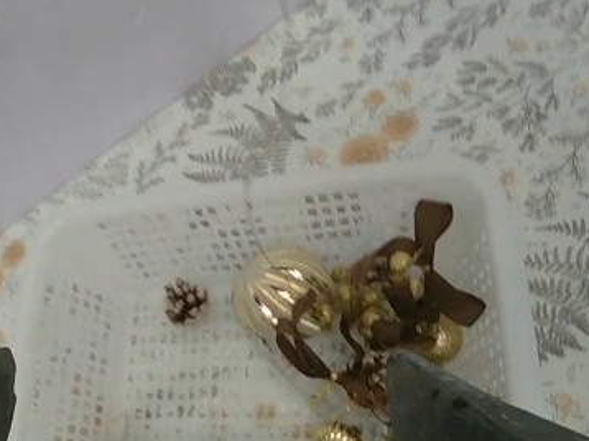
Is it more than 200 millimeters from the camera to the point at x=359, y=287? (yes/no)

Yes

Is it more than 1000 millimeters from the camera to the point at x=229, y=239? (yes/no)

No

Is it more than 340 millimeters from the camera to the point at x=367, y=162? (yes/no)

Yes

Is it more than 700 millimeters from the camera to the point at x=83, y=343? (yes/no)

No

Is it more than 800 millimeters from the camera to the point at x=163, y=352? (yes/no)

No

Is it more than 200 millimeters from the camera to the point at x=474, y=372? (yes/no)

Yes

